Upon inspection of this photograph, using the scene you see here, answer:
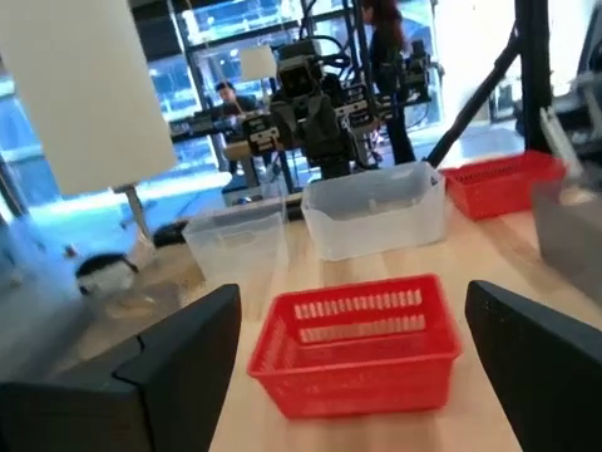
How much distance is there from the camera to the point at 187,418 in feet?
0.24

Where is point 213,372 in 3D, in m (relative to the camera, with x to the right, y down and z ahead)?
(-0.018, 0.031, 0.086)

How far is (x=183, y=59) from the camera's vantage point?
13.914ft

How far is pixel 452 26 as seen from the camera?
404.2 cm

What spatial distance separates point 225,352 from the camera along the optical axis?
0.09 m

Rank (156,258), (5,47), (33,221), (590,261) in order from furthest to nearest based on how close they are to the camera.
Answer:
(33,221)
(156,258)
(5,47)
(590,261)

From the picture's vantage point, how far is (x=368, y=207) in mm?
658

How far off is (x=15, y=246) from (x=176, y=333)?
5.13 metres

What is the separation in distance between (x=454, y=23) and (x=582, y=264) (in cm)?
439.5

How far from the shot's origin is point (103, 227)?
460.7 cm

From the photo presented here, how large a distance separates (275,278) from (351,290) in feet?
0.66

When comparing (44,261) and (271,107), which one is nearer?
(271,107)

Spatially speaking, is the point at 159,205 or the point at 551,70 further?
the point at 159,205

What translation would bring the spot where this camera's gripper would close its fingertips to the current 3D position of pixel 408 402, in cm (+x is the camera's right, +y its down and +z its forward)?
(6.4, 10.8, 18.1)

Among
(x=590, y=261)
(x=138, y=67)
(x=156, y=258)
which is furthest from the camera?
(x=156, y=258)

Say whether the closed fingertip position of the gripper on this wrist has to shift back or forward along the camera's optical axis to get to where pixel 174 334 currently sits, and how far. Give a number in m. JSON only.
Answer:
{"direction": "back", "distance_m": 0.034}

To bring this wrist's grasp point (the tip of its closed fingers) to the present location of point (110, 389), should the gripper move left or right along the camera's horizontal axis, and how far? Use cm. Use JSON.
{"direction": "left", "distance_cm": 4.0}

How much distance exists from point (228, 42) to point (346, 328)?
14.041ft

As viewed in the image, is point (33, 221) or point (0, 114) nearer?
point (0, 114)

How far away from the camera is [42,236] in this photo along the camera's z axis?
455.1cm

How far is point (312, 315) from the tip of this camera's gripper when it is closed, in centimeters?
28.6

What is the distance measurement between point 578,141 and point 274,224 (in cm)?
61.8

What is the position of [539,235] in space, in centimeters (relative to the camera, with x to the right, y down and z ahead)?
(26.4, 1.1, 43.7)

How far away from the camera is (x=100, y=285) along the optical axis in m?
0.56

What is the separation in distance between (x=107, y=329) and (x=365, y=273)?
11.94 inches

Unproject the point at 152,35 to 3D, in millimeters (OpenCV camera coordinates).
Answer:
(-1499, -1921, 4162)

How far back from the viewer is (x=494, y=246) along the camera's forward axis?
49.8 centimetres
